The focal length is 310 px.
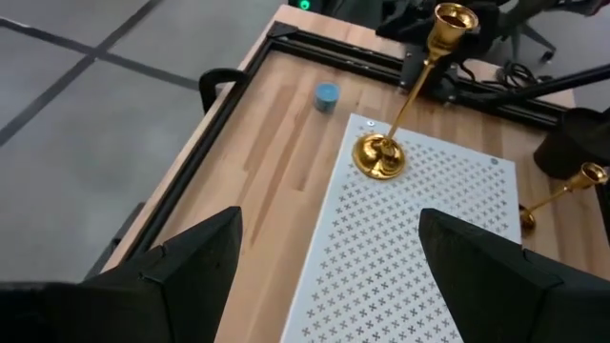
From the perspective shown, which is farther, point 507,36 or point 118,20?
point 507,36

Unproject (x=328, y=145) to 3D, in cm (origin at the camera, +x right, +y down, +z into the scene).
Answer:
(4.0, -5.5, 59.1)

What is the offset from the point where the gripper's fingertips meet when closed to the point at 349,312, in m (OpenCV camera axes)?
(0.030, 0.113, 0.183)

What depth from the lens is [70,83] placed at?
1.71m

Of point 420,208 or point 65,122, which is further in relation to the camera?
point 65,122

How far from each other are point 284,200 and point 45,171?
146.7 centimetres

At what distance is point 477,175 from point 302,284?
265 millimetres

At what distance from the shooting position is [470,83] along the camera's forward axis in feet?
2.29

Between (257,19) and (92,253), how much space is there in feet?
5.93

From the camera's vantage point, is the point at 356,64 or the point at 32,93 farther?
the point at 32,93

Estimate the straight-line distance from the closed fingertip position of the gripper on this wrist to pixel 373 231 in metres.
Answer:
0.24

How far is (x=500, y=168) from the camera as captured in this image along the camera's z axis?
406 mm

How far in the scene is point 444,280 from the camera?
9.2cm

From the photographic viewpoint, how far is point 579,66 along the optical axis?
228.9 cm

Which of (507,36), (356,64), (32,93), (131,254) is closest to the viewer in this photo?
(131,254)

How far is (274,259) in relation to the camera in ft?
1.52

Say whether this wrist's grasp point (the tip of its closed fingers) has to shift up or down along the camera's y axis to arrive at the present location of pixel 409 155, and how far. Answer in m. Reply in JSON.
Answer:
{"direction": "up", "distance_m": 0.043}

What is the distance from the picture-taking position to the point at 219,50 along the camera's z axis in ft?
6.50

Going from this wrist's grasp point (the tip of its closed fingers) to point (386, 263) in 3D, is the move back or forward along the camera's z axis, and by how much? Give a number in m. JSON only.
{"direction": "forward", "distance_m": 0.213}

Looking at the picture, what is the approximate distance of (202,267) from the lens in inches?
2.85

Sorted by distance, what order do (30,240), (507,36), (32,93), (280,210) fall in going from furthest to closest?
(507,36)
(32,93)
(30,240)
(280,210)

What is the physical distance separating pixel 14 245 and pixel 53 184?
0.28 meters

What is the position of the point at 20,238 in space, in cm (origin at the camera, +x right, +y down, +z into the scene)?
(-116.1, 26.1, 123.6)

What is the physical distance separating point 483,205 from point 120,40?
7.493 ft

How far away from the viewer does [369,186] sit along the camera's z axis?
14.56 inches

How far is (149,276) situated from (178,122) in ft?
5.67

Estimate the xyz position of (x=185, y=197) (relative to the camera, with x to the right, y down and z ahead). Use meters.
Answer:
(-0.198, 0.038, 0.501)
